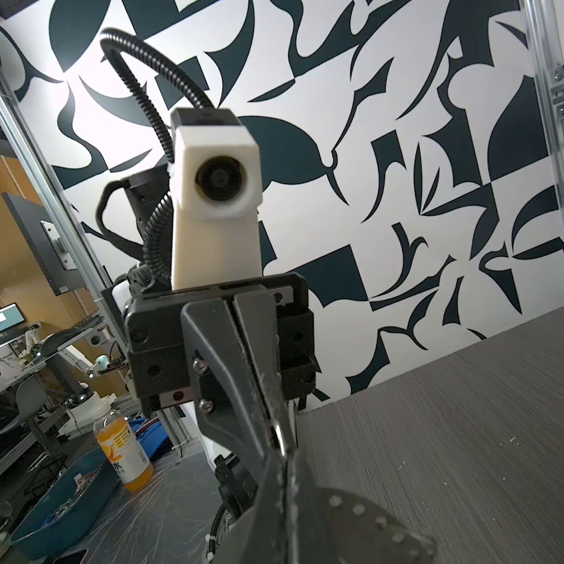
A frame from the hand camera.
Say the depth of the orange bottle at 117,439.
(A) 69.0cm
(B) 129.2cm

(A) 69.0cm

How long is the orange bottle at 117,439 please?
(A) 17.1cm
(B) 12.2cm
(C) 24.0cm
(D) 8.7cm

(A) 17.1cm

